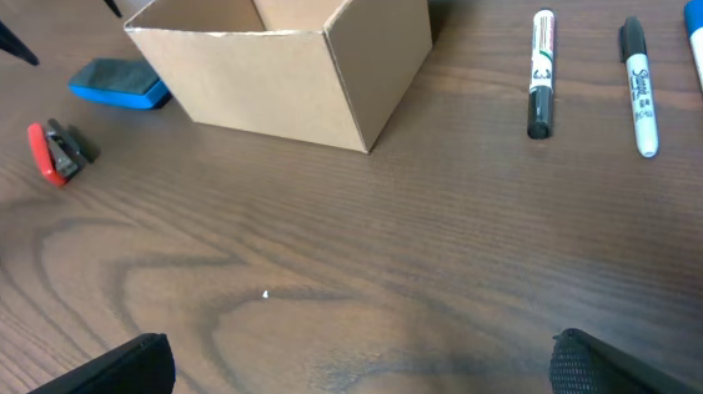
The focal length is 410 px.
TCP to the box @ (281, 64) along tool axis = 19.2 cm
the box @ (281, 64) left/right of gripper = left
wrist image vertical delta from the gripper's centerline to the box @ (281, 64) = 5.2 cm up
